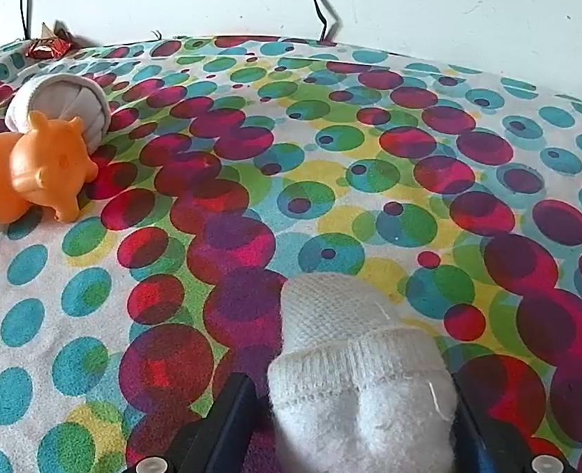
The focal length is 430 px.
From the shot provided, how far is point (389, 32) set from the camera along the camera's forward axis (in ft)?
0.922

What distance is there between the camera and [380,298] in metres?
0.115

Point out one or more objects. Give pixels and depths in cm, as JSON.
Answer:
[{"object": "rolled white sock", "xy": [359, 401], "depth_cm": 8.7}]

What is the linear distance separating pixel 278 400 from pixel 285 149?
0.143 m

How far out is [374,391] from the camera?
0.088m

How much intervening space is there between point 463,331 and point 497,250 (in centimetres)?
4.2

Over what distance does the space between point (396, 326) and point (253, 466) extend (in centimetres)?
5.9

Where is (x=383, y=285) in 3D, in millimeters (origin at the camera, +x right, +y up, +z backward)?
(33, -17, -150)

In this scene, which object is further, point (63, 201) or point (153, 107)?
point (153, 107)

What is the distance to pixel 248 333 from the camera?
142 mm

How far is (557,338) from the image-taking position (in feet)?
0.409

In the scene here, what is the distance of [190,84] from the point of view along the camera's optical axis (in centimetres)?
27.9

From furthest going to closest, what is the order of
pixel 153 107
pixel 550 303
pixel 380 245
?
pixel 153 107 > pixel 380 245 > pixel 550 303

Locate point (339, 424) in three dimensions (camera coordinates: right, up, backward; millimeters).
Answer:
(10, -40, -86)

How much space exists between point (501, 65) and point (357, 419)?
0.271 m

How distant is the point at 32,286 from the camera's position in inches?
6.68

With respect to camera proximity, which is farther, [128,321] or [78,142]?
[78,142]

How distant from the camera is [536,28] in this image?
0.748 feet
